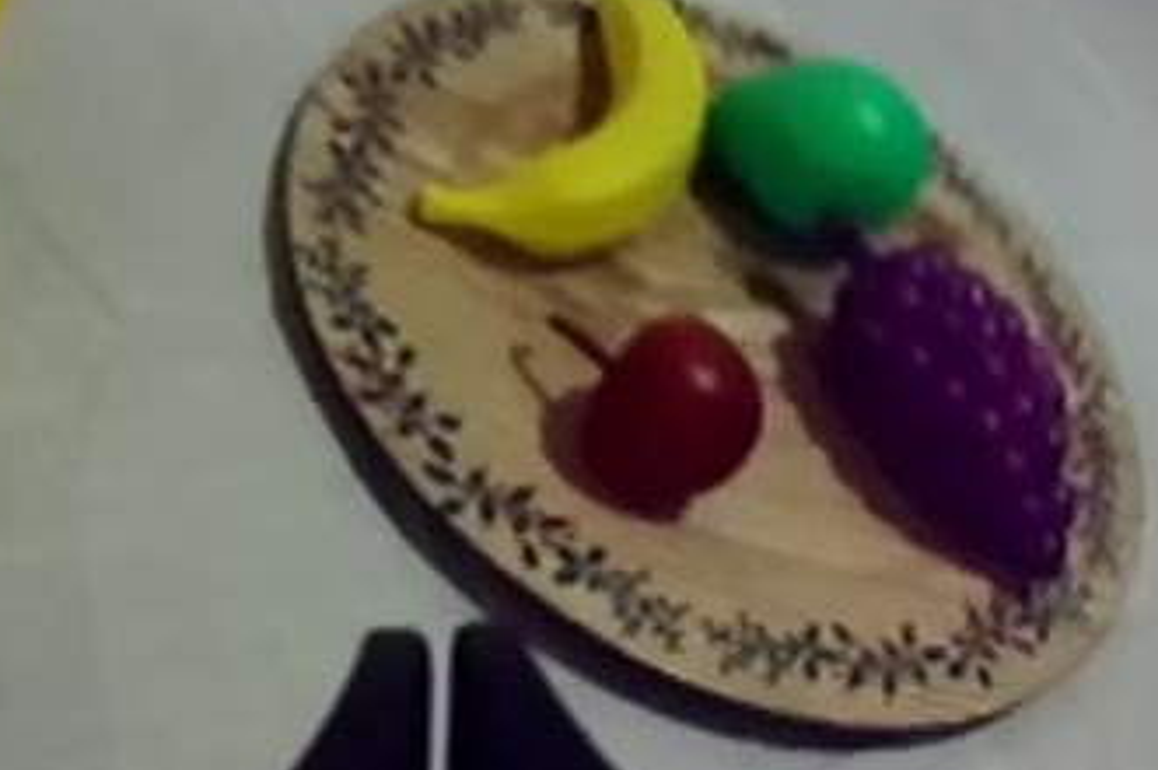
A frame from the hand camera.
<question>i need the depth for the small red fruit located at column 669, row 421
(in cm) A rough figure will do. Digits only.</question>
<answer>35</answer>
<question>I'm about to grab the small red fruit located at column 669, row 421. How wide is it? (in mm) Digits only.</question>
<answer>51</answer>
